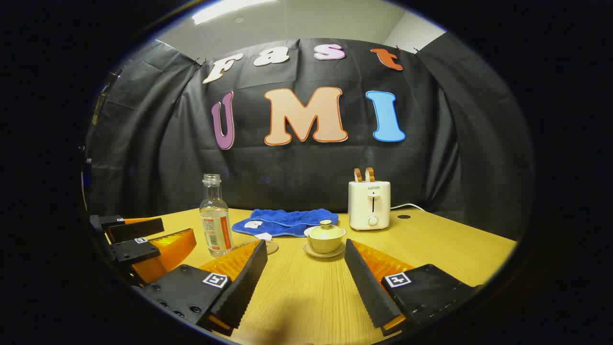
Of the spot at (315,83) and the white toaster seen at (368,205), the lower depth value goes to the white toaster seen at (368,205).
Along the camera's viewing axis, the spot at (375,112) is 62.1 centimeters out.
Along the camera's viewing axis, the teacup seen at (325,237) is 28.6 centimeters out.
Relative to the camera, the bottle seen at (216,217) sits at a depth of 25.0 centimeters.
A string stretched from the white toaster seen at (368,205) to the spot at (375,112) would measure 50.8 centimeters.
